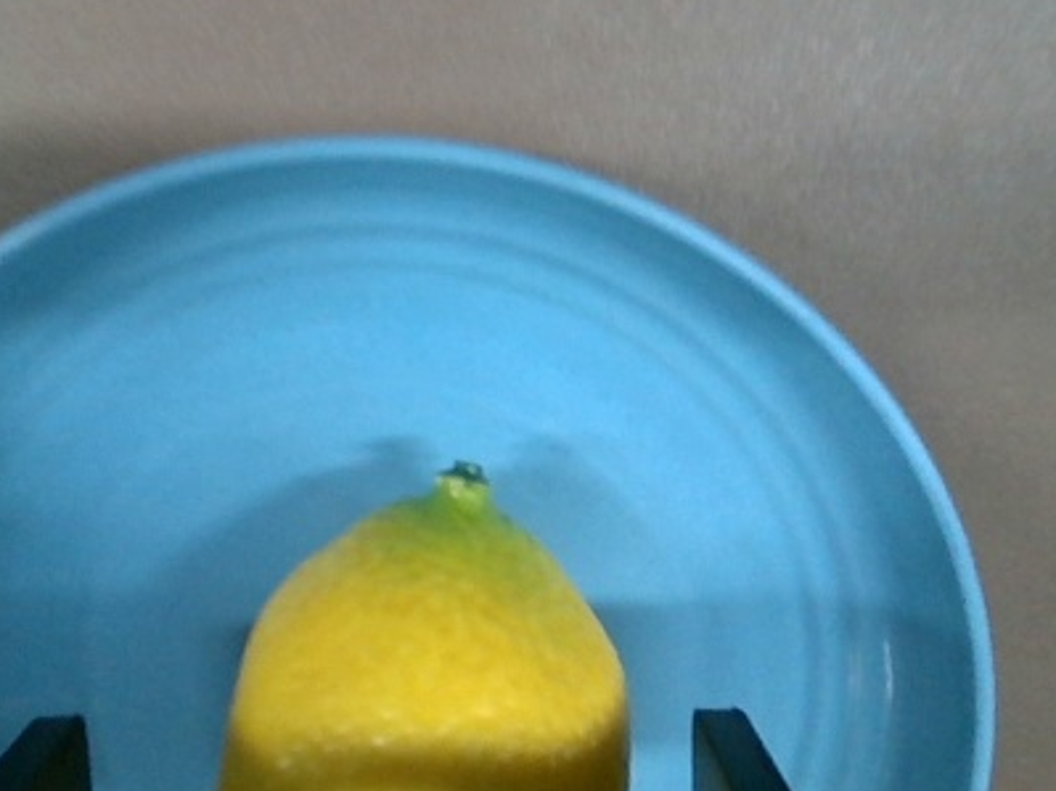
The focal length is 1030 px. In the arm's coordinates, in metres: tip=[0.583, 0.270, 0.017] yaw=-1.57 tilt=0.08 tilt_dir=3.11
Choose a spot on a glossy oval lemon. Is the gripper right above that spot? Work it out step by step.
Glossy oval lemon: pixel (424, 747)
Going straight down, the gripper lands at: (394, 725)
Offset right in the picture ≈ 0.006 m
Offset up in the picture ≈ 0.014 m (as if seen from straight overhead; perspective puts the point's pixel below the landing spot)
Picture right, in the arm's axes = (cos(yaw), sin(yaw)) = (cos(-1.57), sin(-1.57)) = (0.001, -1.000)
Picture up, in the arm's axes = (-sin(yaw), cos(yaw)) = (1.000, 0.001)
Move = offset right * picture right + offset up * picture up = 0.006 * (0.001, -1.000) + 0.014 * (1.000, 0.001) = (0.014, -0.006) m
New position = tip + move = (0.583, 0.270) + (0.014, -0.006) = (0.597, 0.264) m
Distance to move = sqrt(0.014^2 + (-0.006)^2) = 0.015 m
Lined up (within 0.02 m)? 0.015 < 0.02, so yes
